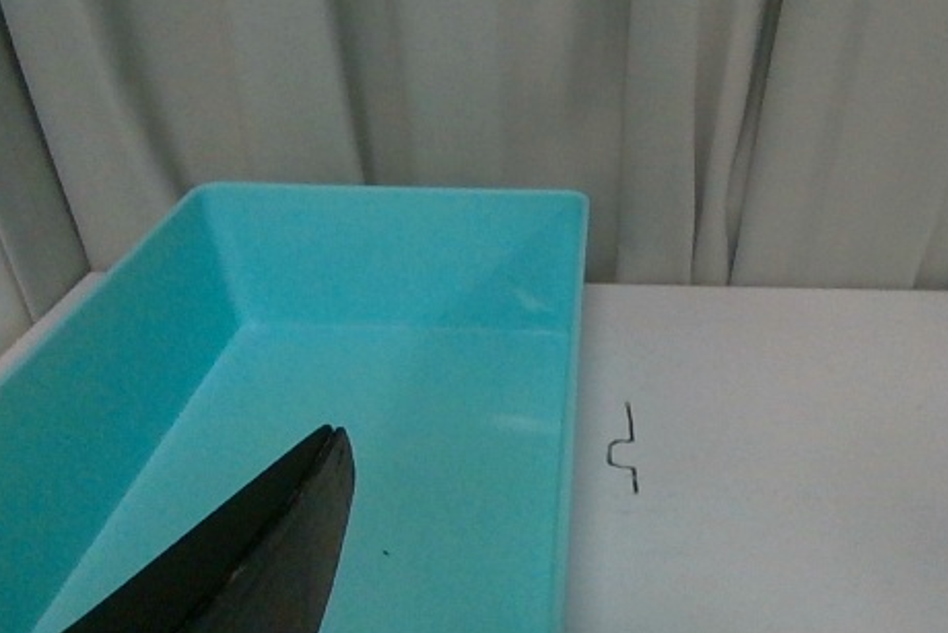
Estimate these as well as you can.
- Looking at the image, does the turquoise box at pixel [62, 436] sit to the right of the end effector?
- No.
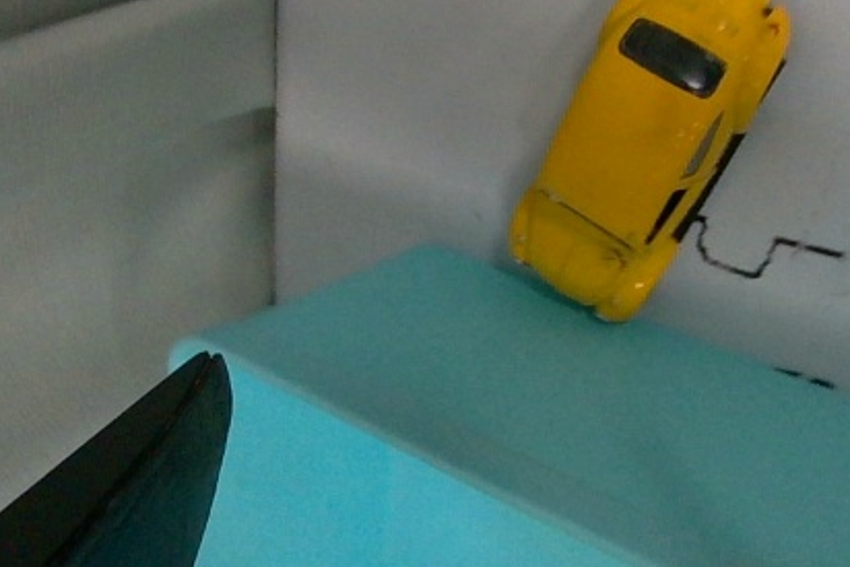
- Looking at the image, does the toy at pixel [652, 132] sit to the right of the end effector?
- Yes.
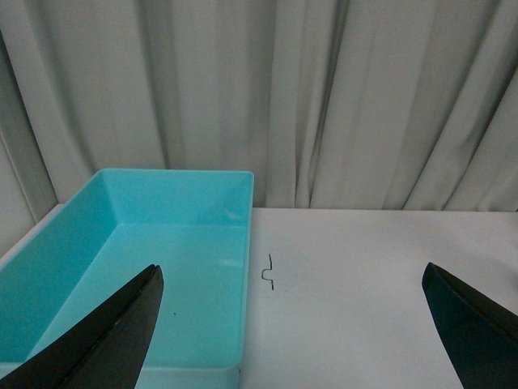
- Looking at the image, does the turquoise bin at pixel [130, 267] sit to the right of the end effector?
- No.
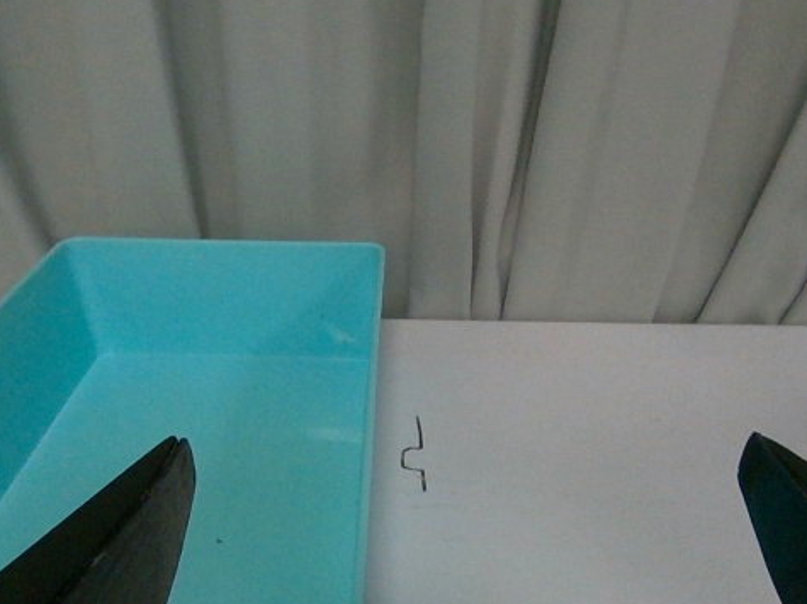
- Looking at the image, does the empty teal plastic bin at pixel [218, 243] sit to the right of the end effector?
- No.
